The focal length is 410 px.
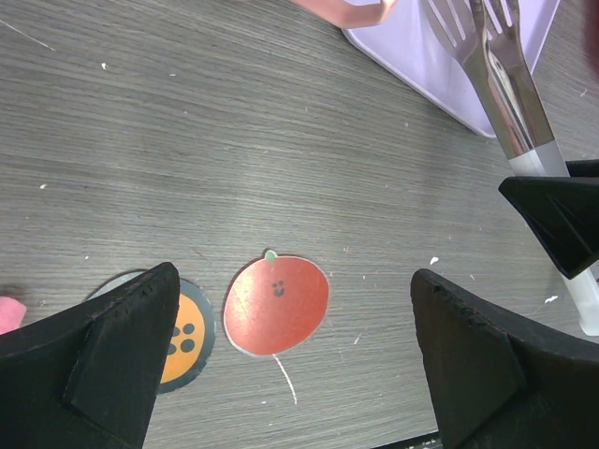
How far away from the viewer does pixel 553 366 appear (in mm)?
65

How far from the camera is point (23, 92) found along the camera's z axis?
203 millimetres

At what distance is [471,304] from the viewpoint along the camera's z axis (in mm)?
102

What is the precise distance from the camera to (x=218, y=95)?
0.828ft

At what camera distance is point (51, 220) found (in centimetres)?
22.0

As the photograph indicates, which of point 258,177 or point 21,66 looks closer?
point 21,66

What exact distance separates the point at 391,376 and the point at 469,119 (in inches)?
9.81

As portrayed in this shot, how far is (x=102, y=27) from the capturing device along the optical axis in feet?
0.705

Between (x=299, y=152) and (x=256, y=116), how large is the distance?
0.130ft

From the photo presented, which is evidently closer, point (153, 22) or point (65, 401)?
point (65, 401)

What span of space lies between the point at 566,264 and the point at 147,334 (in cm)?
26.0

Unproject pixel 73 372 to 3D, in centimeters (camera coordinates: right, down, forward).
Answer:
(-4.5, 3.0, 7.9)

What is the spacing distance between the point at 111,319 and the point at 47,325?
0.043ft

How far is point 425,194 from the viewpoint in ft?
1.175

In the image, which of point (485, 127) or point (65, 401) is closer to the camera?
point (65, 401)

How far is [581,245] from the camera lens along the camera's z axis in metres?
0.251

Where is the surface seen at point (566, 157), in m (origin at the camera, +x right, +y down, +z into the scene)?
(0.305, -0.076, 0.458)
